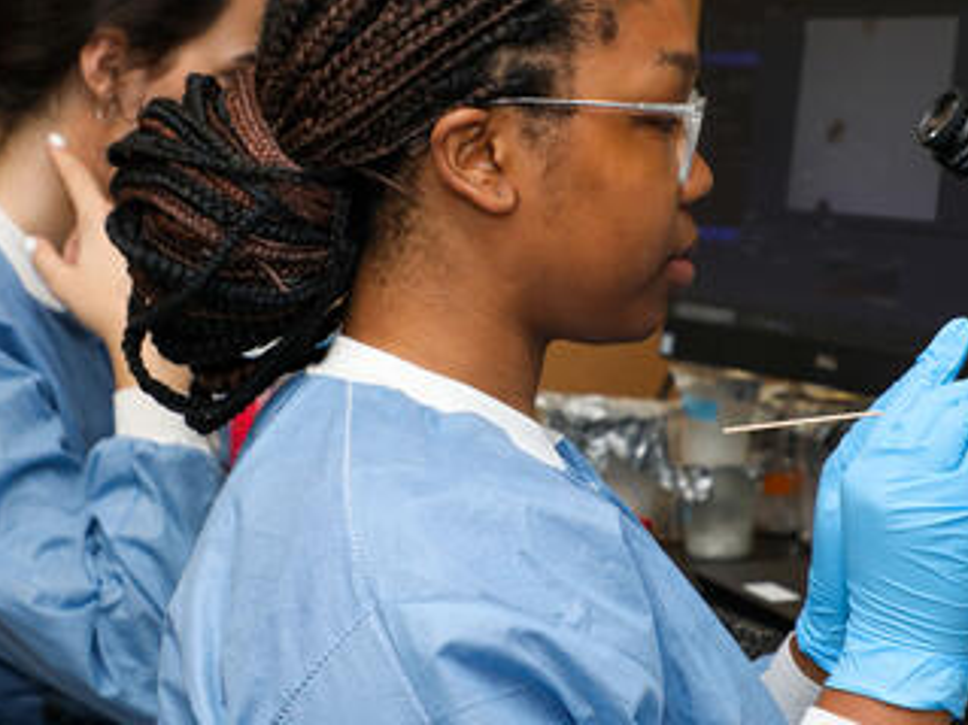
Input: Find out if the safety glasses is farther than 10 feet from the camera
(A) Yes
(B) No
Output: B
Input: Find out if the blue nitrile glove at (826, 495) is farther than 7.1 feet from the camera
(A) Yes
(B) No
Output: B
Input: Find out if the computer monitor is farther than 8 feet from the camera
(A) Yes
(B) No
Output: B
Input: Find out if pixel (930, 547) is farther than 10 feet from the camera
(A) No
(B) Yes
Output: A
